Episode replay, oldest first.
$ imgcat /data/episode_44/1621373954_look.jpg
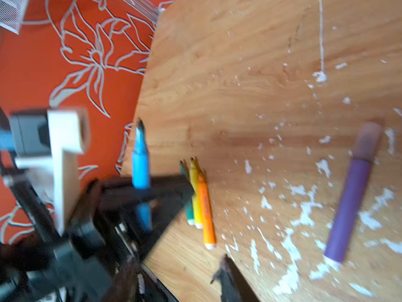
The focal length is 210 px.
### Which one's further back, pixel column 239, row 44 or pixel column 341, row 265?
Pixel column 239, row 44.

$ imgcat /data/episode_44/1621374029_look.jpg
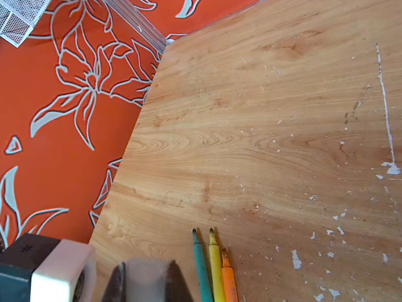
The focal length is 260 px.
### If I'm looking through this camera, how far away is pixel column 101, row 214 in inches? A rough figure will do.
25 inches.

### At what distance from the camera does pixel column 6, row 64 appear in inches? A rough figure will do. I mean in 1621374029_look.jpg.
20 inches.

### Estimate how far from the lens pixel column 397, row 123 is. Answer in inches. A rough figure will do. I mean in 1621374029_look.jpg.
14 inches.

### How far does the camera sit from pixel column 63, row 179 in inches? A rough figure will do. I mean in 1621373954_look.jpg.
6 inches.

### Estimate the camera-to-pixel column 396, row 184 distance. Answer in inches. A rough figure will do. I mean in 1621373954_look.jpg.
8 inches.

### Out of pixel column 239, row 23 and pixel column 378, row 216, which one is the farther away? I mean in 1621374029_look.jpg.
Pixel column 239, row 23.

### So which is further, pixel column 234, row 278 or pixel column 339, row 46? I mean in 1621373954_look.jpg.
Pixel column 339, row 46.

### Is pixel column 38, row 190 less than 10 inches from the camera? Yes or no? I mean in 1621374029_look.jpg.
No.

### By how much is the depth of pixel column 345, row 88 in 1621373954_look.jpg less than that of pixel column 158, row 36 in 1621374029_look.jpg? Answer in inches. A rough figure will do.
22 inches.

